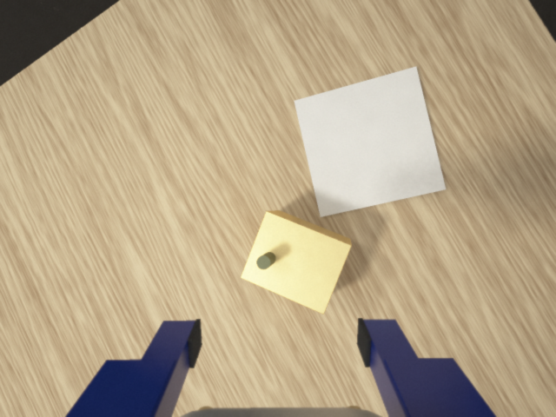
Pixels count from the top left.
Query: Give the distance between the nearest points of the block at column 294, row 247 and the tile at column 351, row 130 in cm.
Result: 0.8 cm.
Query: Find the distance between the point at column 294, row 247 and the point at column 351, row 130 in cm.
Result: 12.2 cm.
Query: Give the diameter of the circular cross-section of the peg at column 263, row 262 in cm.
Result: 1.0 cm.
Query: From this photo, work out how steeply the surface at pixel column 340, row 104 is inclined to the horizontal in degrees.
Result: 0 deg.
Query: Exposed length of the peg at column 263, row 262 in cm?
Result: 2.2 cm.
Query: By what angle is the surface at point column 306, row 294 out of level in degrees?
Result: 0 deg.
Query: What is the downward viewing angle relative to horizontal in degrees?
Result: 80 deg.
